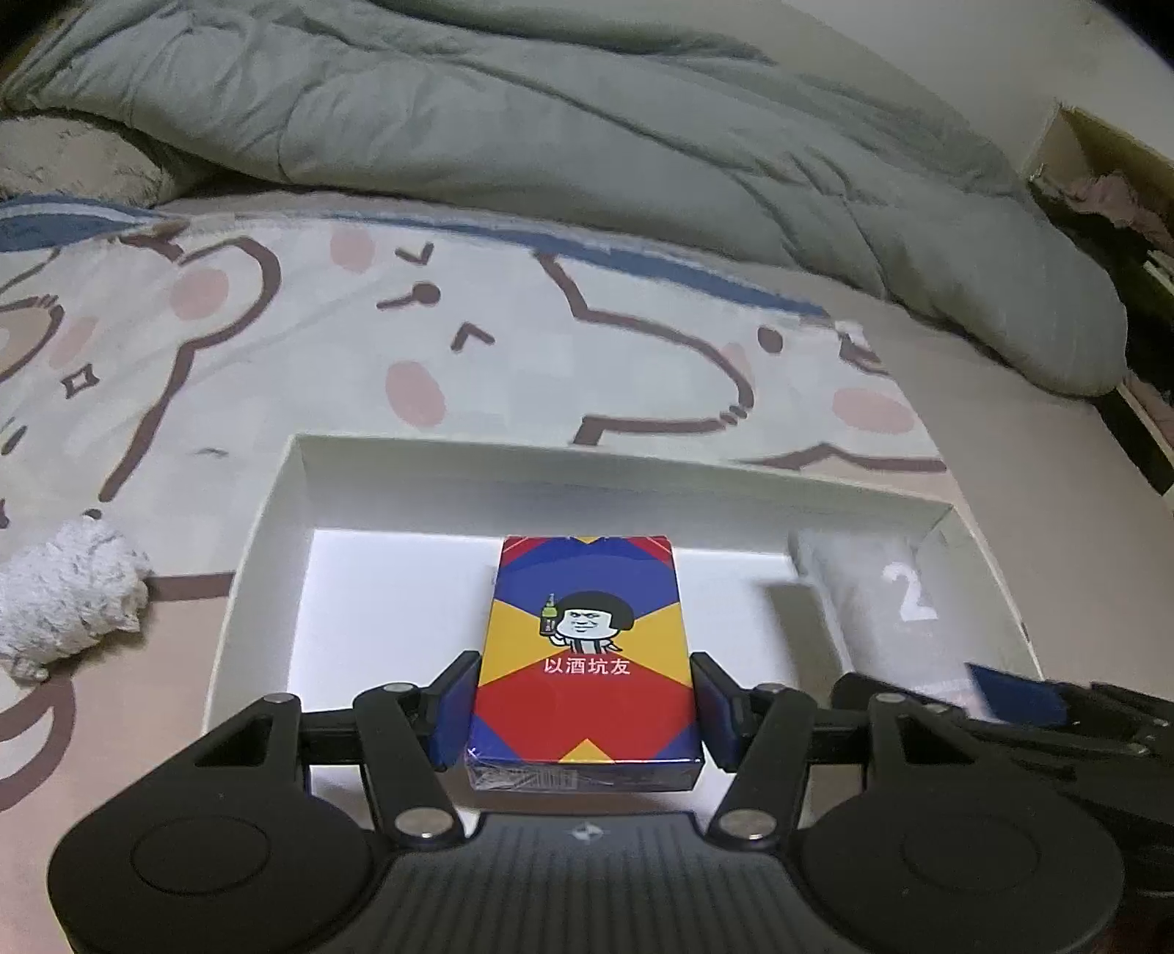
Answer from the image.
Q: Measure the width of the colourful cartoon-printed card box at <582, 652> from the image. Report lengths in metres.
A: roughly 0.054 metres
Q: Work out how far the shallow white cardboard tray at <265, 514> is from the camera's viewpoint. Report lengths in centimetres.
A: roughly 14.6 centimetres
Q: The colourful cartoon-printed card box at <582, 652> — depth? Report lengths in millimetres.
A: roughly 141 millimetres
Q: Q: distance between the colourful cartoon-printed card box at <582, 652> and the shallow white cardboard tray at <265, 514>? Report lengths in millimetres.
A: roughly 103 millimetres
